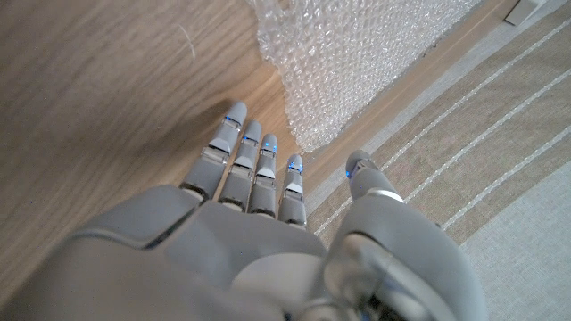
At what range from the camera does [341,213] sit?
2.093 ft

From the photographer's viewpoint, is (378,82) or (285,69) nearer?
(285,69)

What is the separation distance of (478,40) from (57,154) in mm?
937

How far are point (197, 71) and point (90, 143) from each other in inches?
3.14

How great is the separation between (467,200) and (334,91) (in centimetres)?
54.7

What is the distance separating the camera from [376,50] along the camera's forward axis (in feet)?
0.87

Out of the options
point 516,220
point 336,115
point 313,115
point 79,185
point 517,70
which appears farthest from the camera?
point 517,70

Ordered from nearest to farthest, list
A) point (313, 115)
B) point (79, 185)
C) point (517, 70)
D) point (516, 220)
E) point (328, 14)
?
point (79, 185), point (328, 14), point (313, 115), point (516, 220), point (517, 70)

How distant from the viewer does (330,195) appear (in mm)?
658

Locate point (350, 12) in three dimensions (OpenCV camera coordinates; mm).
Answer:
(57, -133, 185)

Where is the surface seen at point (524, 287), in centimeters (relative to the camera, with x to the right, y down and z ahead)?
(57.2, 27.0, 48.3)

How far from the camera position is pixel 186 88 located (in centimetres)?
14.0

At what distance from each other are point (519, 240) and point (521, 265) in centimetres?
5.5

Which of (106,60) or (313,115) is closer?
(106,60)

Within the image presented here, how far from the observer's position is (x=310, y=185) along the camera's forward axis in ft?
1.90

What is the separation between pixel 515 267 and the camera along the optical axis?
49.5 cm

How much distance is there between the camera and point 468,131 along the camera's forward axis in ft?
1.90

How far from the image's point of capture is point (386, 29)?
24.4 centimetres

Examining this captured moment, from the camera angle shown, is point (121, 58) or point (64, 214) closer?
point (121, 58)

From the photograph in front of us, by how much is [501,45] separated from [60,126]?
3.219 feet

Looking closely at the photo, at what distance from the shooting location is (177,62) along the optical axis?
0.409 feet

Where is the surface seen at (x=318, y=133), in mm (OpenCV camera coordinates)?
(49, -53, 334)

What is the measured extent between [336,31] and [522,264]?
701 millimetres
